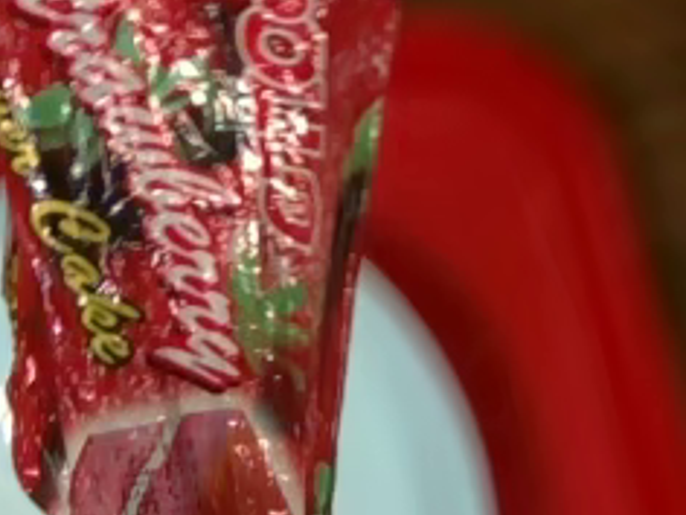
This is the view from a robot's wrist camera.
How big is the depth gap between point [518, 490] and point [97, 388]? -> 14 cm
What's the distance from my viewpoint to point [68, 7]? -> 9 cm
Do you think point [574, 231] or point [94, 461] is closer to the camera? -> point [94, 461]
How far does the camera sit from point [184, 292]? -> 9 cm
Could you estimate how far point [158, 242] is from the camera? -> 9 cm
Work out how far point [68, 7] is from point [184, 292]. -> 3 cm
